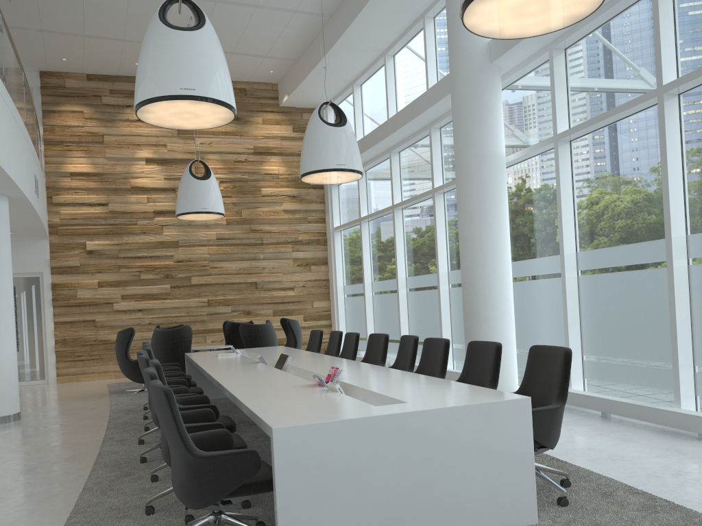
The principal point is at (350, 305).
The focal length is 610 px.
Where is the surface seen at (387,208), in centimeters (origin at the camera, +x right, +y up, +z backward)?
(72, 189, -1188)

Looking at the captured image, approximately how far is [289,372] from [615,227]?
382 cm

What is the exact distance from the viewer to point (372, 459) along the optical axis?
3156 mm

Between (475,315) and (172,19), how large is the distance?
7911 millimetres

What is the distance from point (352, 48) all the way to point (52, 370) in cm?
908

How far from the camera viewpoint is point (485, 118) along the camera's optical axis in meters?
7.69

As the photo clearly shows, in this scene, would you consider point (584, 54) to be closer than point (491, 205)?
Yes

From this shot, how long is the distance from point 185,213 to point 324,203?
15.4ft

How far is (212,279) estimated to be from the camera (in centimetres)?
1393

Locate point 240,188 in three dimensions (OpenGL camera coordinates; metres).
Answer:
(-2.59, 2.72, -14.20)

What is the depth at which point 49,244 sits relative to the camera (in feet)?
42.7

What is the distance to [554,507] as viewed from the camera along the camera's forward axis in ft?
12.2

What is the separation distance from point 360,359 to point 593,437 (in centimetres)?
770

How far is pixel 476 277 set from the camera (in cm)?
775

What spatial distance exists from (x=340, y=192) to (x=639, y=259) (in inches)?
358

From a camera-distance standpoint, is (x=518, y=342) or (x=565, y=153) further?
(x=518, y=342)

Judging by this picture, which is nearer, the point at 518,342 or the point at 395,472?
the point at 395,472

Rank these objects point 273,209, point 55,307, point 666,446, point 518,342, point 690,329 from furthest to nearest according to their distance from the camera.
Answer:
point 273,209 → point 55,307 → point 518,342 → point 690,329 → point 666,446

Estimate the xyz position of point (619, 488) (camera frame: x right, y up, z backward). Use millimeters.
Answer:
(1767, -1210, -4002)

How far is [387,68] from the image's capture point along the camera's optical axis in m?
11.6

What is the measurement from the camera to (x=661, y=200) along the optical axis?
594cm

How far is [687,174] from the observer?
5.63 m

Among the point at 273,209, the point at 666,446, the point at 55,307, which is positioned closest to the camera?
the point at 666,446
